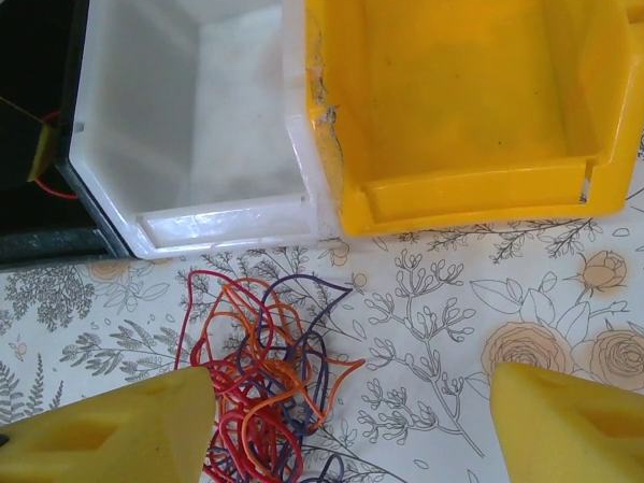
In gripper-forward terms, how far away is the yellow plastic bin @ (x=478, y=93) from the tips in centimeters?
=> about 17 centimeters
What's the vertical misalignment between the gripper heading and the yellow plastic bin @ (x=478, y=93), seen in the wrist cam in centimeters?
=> up by 4 centimeters
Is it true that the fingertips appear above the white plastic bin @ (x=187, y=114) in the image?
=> no
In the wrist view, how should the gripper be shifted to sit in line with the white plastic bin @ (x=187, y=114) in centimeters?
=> left by 11 centimeters / up by 2 centimeters
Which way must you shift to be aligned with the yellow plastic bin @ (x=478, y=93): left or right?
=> right
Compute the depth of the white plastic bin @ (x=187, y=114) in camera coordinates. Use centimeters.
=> about 28 centimeters
